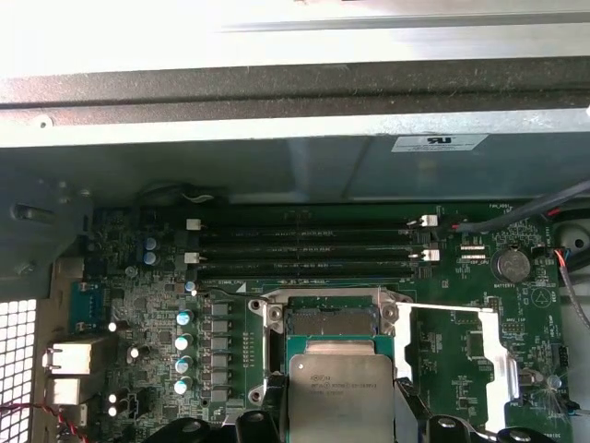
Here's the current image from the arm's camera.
The camera depth at the spot at (x=135, y=383) is 23 cm.
The camera depth at the spot at (x=305, y=360) is 15 cm.
The camera depth at the spot at (x=10, y=356) is 19 cm.
